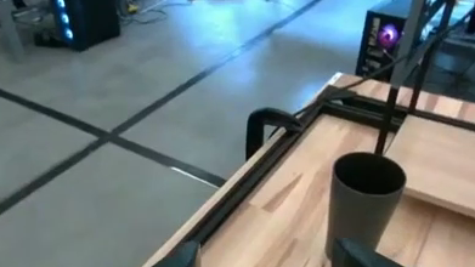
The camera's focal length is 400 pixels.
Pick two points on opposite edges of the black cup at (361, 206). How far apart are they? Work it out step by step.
Actual size ≈ 6.7 cm
Edge pixels: (329, 203), (393, 209)
Apparent size = √((393 − 329)² + (209 − 203)²) = 64 px
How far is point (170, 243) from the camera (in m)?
0.51
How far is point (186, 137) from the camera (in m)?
2.26
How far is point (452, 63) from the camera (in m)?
2.55
